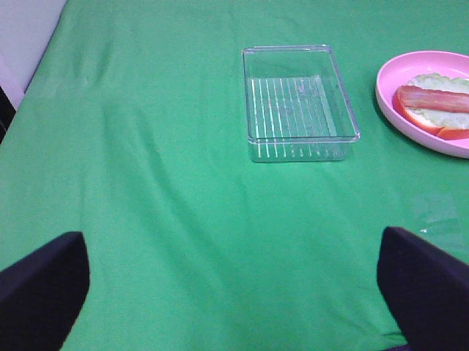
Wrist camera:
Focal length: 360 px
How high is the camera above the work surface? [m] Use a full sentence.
The camera is 0.360 m above the work surface.
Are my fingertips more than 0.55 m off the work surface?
No.
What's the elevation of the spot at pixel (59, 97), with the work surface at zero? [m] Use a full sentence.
The spot at pixel (59, 97) is 0.000 m above the work surface.
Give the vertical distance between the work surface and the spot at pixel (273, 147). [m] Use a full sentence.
The spot at pixel (273, 147) is 0.029 m above the work surface.
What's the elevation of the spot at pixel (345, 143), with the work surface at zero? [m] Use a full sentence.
The spot at pixel (345, 143) is 0.037 m above the work surface.
